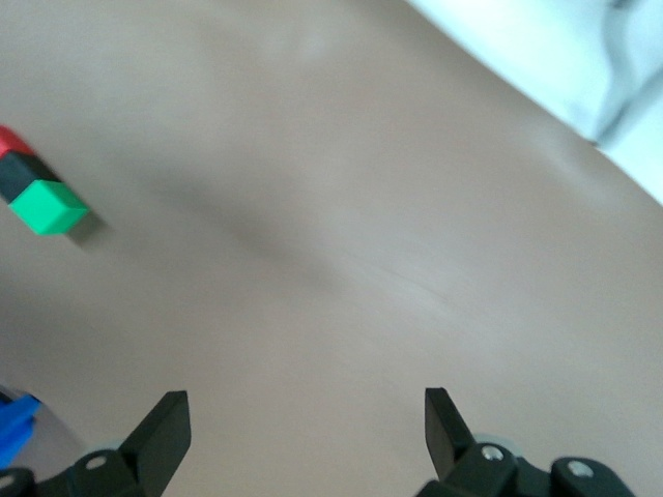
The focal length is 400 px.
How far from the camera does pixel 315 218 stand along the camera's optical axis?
400 millimetres

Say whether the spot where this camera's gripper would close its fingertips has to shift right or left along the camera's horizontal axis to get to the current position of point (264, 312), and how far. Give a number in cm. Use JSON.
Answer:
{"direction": "left", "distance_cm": 5.9}

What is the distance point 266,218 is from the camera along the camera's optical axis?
0.40 meters

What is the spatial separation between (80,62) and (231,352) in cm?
31.6

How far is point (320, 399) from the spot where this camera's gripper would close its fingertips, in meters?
0.27

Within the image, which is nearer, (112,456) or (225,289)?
(112,456)

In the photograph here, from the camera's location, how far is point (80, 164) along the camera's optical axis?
1.267ft

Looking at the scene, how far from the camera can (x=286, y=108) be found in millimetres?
391

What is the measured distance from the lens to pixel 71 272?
39.3 cm

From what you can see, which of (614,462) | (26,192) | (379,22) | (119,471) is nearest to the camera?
(119,471)

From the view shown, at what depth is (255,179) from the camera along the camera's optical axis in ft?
1.29

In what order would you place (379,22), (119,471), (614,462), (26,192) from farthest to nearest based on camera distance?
(614,462) > (379,22) > (26,192) > (119,471)

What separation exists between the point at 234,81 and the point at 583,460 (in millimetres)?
394

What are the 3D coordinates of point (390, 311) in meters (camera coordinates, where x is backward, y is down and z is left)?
(-0.409, 0.062, -0.057)

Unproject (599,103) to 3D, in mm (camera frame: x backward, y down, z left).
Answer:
(-395, -147, -264)

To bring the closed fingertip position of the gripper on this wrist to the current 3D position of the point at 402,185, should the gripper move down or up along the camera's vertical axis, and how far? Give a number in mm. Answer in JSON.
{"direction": "up", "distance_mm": 124}

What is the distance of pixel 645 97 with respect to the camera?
39.8 centimetres

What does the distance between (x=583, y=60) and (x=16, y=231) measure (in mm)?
585

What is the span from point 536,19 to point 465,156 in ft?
0.49

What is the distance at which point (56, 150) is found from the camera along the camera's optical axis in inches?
15.13

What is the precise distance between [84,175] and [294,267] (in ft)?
0.73

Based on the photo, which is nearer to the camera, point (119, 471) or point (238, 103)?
point (119, 471)

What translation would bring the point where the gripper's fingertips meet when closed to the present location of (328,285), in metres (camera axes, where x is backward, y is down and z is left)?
(-0.241, -0.024, -0.006)

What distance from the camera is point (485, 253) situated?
40.9 cm

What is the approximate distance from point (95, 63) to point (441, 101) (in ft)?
1.11

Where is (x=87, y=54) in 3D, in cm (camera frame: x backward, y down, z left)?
(-37.9, -18.7, 23.5)
